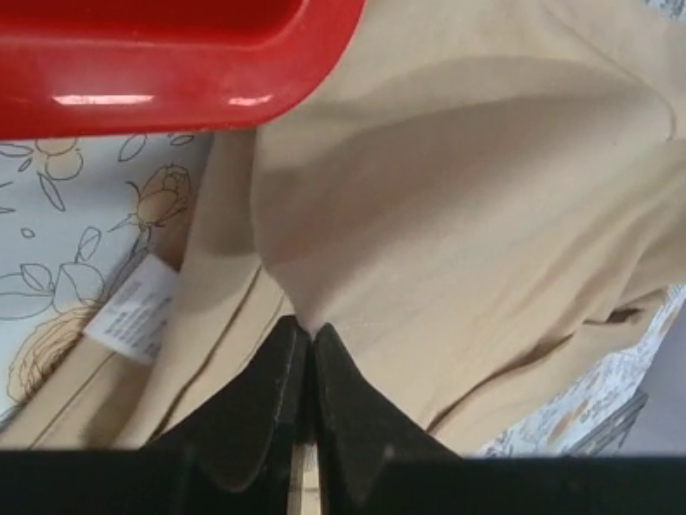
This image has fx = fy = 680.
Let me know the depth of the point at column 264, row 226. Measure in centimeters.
Approximately 19.2 cm
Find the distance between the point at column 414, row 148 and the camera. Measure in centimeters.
Approximately 21.0 cm
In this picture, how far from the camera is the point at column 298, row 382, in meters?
Approximately 0.107 m
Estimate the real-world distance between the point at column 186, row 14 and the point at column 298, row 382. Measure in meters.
Approximately 0.056 m
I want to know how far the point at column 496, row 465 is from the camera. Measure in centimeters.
Approximately 3.3 cm
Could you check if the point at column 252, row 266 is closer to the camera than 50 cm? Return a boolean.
True
